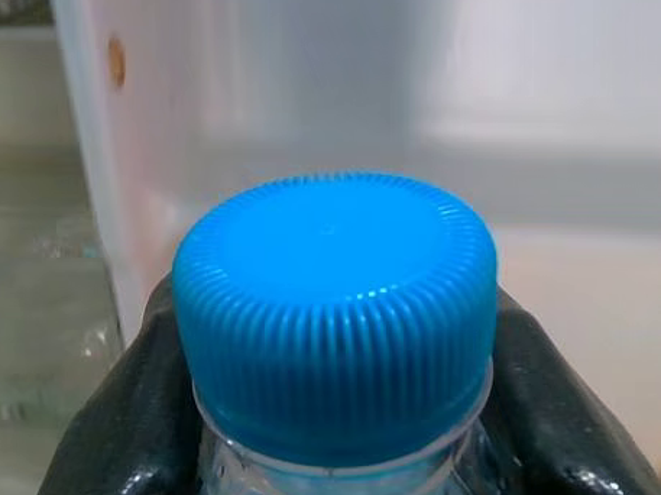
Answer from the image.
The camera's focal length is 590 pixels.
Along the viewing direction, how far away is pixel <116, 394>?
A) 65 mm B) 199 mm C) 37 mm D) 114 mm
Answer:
A
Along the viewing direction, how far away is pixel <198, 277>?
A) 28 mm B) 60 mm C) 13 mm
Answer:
B
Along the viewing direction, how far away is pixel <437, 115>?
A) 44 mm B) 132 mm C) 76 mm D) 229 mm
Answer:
D
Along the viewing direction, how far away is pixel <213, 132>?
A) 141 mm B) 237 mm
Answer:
B
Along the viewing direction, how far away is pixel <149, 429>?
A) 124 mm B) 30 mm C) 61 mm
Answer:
C
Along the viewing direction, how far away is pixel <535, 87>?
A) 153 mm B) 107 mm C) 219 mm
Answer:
C
